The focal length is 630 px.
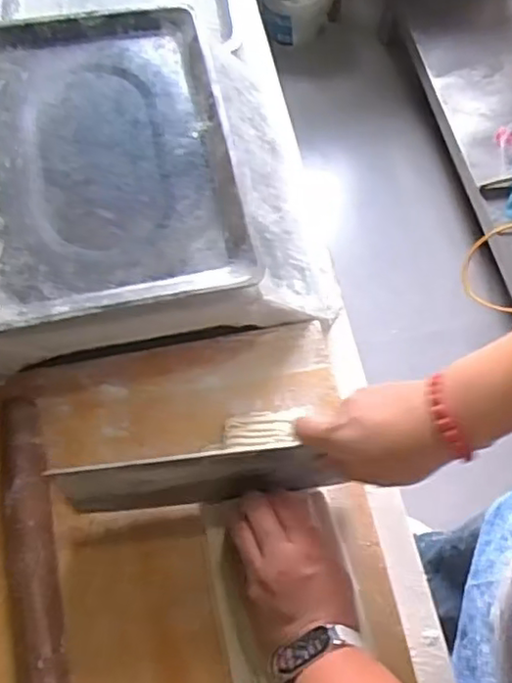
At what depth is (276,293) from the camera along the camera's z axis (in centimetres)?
58.6

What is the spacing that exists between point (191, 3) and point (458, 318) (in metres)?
0.961

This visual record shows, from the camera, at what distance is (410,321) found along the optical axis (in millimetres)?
1511

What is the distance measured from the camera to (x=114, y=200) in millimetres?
579

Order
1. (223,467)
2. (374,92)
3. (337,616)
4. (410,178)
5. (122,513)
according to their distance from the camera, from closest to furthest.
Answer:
(337,616), (223,467), (122,513), (410,178), (374,92)

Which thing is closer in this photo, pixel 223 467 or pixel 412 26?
pixel 223 467

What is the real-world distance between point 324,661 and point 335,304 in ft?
1.173

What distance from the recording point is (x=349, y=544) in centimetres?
52.7

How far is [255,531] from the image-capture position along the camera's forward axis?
1.528 ft

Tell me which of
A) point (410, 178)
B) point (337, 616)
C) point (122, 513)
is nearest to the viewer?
point (337, 616)

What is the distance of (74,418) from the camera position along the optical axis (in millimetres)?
571

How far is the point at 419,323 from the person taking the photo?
1505mm

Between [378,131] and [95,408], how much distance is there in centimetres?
150.1

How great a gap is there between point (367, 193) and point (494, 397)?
138.7 centimetres

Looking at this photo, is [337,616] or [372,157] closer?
[337,616]

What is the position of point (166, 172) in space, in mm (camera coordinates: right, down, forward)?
(-81, -155, 596)

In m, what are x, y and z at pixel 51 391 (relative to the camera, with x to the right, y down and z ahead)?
(-0.182, 0.046, 0.580)

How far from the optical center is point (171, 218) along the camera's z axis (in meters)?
0.574

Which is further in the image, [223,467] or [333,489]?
[333,489]

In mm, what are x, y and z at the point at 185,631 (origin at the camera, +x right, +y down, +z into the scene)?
(-55, 230, 500)

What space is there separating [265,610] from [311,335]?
10.30 inches

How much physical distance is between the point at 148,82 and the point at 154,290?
9.28 inches

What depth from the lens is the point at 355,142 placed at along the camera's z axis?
1775 millimetres
